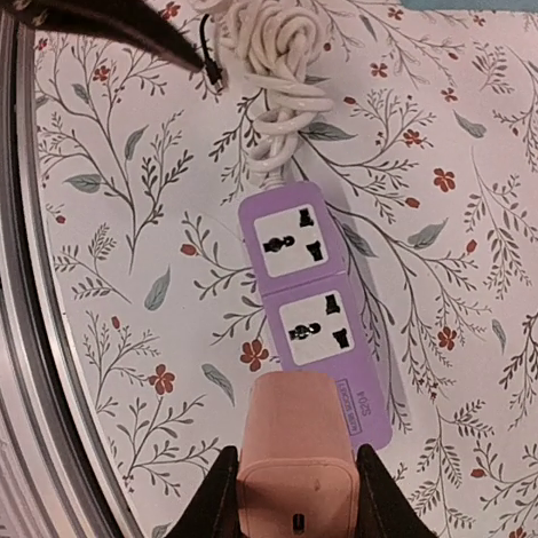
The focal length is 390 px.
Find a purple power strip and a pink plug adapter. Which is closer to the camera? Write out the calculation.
Purple power strip: at (294, 243), depth ≈ 21.2 cm
Pink plug adapter: at (297, 477), depth ≈ 7.0 cm
Comparison: 7.0 < 21.2
Closer: pink plug adapter
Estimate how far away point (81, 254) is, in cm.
24.5
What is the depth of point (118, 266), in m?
0.244
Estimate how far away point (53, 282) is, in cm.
24.4
